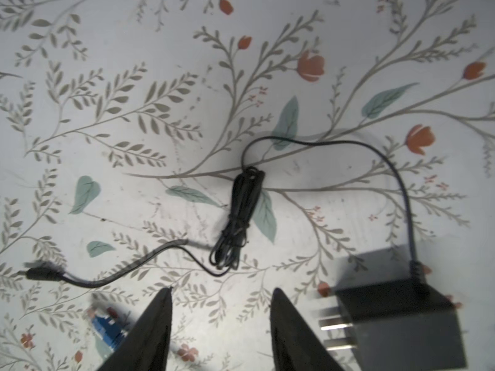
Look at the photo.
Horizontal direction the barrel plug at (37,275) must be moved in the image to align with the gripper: right.
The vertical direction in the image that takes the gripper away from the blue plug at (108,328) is up.
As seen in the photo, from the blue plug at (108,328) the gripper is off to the right.
